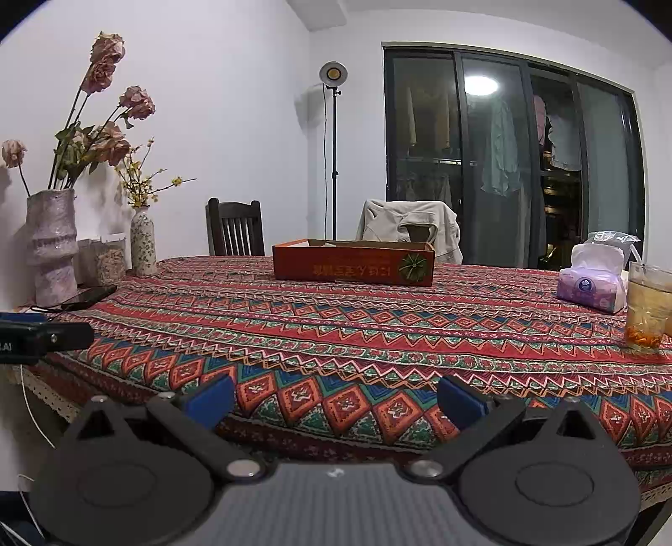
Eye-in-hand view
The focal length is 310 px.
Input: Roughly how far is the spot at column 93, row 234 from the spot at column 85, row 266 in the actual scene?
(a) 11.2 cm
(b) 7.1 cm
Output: (a) 11.2 cm
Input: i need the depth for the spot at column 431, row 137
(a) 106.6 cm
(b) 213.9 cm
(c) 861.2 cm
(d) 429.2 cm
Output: (b) 213.9 cm
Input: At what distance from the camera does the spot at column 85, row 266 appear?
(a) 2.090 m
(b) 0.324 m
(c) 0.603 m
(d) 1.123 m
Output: (c) 0.603 m
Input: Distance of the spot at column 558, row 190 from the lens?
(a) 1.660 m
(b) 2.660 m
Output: (b) 2.660 m
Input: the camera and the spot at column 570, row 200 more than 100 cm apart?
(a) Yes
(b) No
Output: (a) Yes
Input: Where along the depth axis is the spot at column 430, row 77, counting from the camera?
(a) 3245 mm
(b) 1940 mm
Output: (b) 1940 mm
